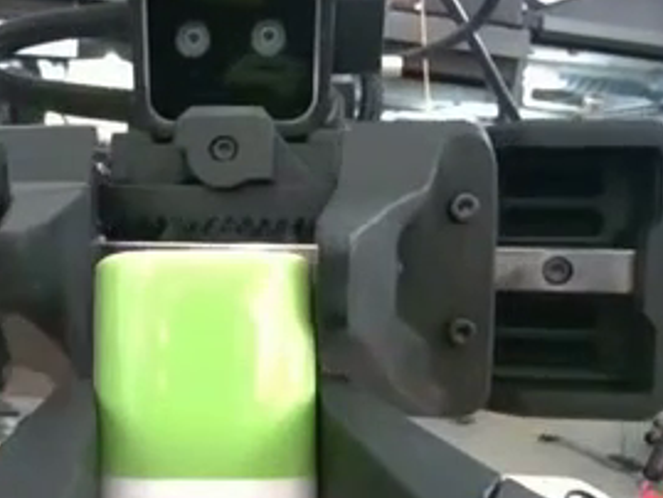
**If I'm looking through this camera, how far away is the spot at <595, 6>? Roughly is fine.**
205 in.

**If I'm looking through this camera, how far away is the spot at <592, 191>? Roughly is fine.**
7 in.

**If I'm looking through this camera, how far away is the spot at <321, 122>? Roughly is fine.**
8 in.

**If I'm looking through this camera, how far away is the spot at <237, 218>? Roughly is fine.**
7 in.

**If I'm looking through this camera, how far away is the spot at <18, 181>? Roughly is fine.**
6 in.

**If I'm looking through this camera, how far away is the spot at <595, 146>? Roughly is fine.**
7 in.

